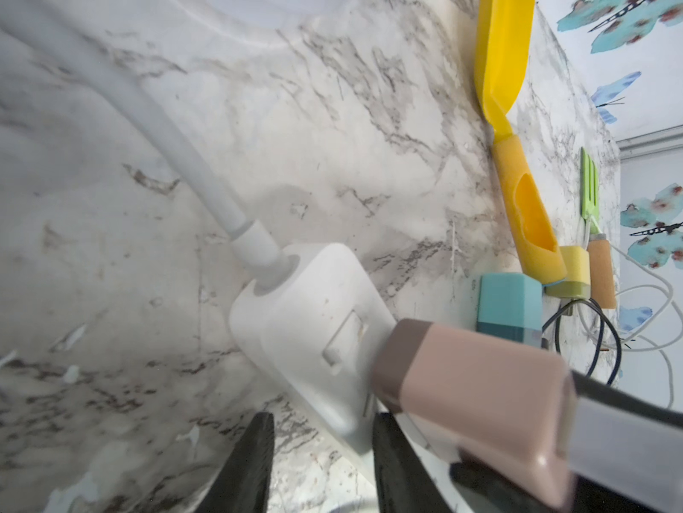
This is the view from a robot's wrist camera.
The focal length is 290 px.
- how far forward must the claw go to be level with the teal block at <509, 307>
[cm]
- 8.4 cm
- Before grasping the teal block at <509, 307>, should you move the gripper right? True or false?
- True
